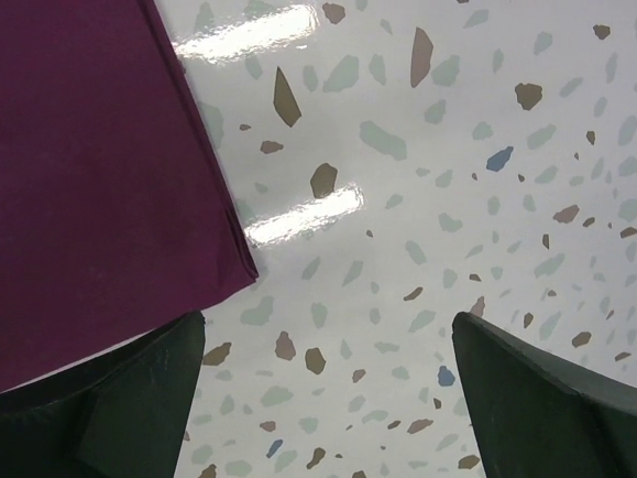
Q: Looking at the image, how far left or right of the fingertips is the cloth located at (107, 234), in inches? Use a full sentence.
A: The arm's lateral step to align the jaws with the cloth located at (107, 234) is 4.2 inches to the left.
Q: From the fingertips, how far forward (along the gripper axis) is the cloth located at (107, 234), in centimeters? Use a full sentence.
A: Along the gripper's pointing direction, the cloth located at (107, 234) lies ahead of the fingertips by 6.3 centimeters.
